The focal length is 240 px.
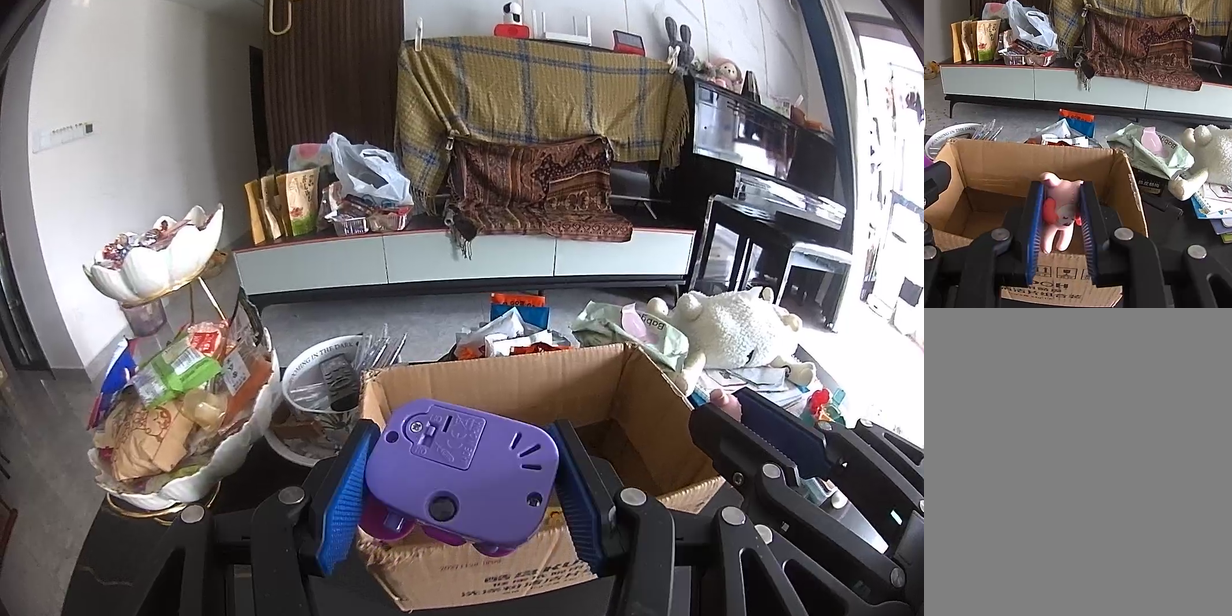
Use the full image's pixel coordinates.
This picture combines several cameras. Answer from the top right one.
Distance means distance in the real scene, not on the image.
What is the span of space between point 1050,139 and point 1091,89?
970 millimetres

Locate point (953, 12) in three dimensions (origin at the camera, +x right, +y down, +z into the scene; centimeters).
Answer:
(-177.8, -199.9, 268.1)

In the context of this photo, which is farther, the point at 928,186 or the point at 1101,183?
the point at 1101,183

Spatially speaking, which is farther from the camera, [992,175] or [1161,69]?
[1161,69]

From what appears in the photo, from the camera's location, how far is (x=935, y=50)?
2.531 metres

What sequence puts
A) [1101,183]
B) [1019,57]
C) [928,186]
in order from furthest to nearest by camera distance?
[1019,57], [1101,183], [928,186]

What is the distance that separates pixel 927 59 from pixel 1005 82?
1956mm

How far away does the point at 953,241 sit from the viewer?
0.181 metres

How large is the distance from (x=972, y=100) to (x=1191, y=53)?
144.7 centimetres

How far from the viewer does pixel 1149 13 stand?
1.209 metres

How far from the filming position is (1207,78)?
123.9cm

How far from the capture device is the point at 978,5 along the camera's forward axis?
4.610 feet

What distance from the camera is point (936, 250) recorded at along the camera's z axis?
0.066 meters

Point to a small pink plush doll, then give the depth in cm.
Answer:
[1058,221], 11.4 cm

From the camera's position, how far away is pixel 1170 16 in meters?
1.192

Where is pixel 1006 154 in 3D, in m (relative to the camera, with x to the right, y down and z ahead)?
(-0.091, 0.002, 0.298)

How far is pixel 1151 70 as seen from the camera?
4.210ft

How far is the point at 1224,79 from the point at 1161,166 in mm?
1293
